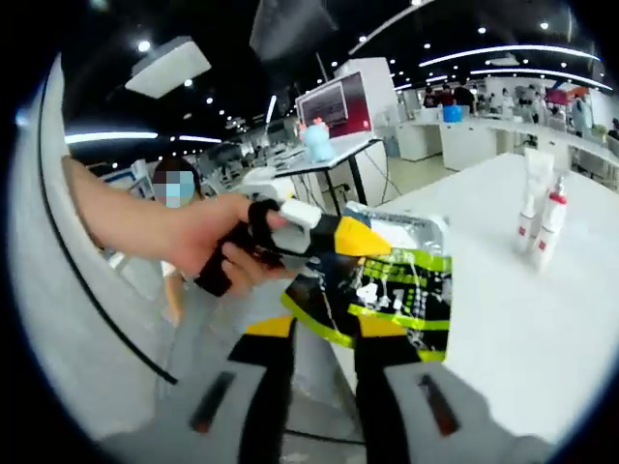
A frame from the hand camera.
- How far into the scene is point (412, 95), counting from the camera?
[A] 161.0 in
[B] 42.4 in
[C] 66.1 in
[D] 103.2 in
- [A]
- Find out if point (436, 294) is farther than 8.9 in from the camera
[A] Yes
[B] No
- [B]
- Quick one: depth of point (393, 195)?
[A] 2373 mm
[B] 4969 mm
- [A]
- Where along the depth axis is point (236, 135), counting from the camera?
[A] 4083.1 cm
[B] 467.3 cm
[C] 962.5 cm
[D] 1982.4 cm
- [B]
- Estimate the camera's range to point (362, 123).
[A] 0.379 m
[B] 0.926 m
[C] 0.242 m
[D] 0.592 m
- [D]
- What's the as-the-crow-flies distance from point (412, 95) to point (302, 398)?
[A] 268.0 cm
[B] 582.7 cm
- [B]
